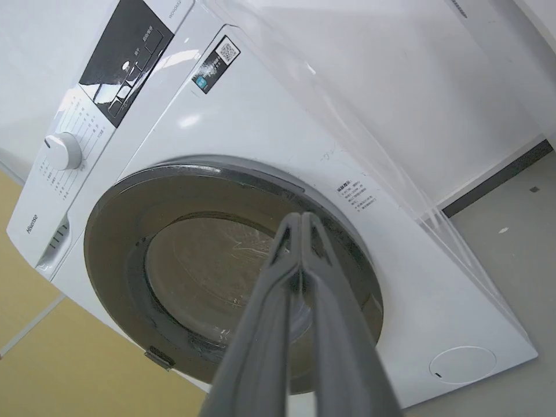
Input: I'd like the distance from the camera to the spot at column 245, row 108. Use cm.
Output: 34.9cm.
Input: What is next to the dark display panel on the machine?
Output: A round white dial is next to the dark display panel.
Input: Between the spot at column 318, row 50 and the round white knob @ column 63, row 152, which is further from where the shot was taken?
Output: The spot at column 318, row 50.
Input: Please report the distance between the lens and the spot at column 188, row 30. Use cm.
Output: 32.0cm.
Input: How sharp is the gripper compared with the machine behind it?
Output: The gripper is blurrier than the machine.
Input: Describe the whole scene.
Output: A white front-loading washing machine with a large round door appears tilted in the view, with its control panel toward the upper left. A grey gripper reaches in from the bottom in front of the door. Around the machine are pale walls, a grey floor and a yellowish surface at the lower left.
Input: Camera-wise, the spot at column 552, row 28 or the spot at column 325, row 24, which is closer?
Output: The spot at column 552, row 28.
